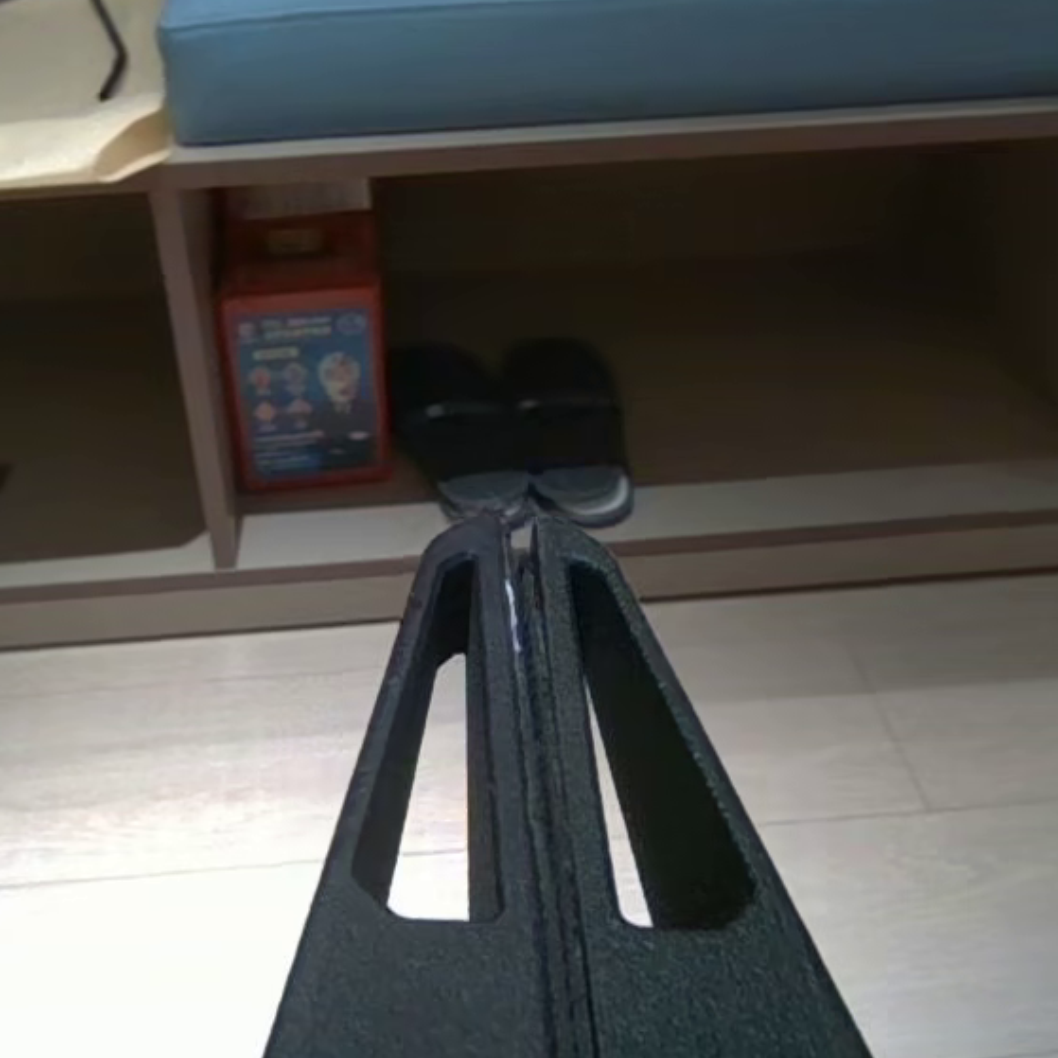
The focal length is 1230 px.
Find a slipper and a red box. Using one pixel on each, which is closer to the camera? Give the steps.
Slipper: at (559, 377), depth ≈ 118.3 cm
Red box: at (298, 264), depth ≈ 103.2 cm
Compare the depths: 103.2 < 118.3
Closer to the camera: red box
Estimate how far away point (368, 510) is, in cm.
109.2
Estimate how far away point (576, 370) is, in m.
1.197
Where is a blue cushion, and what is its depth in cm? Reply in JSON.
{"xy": [366, 21], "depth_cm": 78.4}
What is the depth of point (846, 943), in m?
0.847
